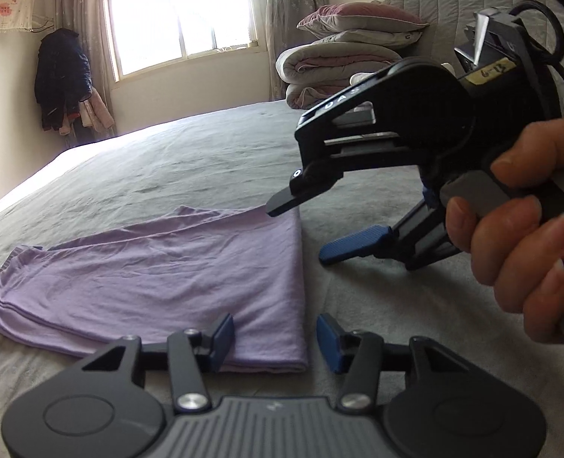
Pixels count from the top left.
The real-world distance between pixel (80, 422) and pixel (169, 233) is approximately 23.1 cm.
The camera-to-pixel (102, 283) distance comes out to 20.4 cm.
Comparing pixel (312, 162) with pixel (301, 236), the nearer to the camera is pixel (312, 162).
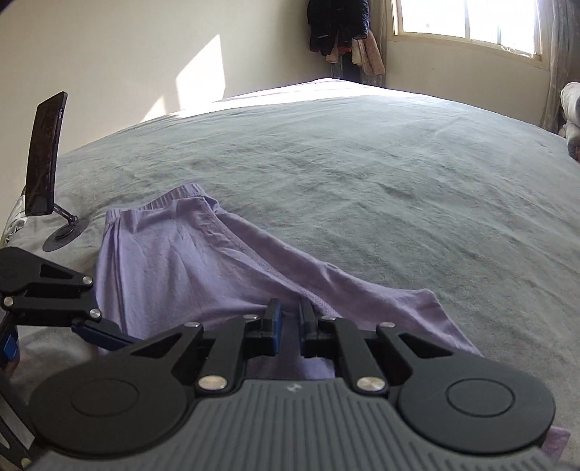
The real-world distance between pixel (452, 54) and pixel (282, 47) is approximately 148.5 cm.
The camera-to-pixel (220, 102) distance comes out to 107.0 cm.
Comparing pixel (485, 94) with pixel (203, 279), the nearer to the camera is pixel (203, 279).
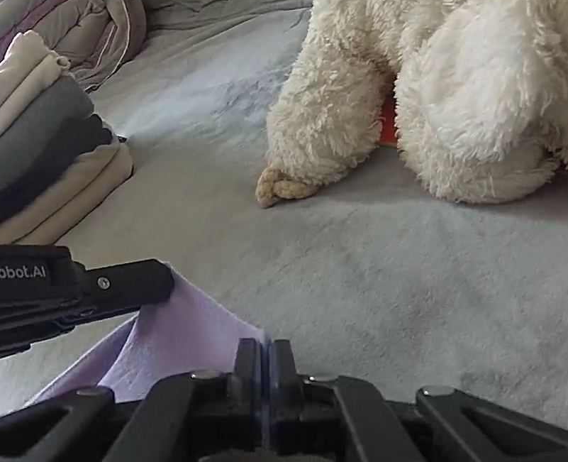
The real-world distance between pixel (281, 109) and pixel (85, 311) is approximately 17.3 cm.
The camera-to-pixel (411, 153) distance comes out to 24.6 cm.
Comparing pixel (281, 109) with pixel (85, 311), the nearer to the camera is pixel (85, 311).
